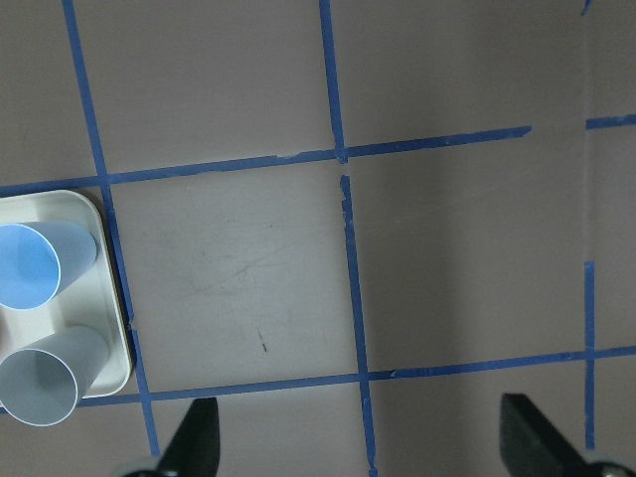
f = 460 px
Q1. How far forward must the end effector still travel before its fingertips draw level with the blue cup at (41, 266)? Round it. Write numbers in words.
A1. thirty centimetres

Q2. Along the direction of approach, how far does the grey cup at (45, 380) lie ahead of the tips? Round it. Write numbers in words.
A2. twenty-nine centimetres

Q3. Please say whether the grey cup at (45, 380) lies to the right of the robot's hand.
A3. no

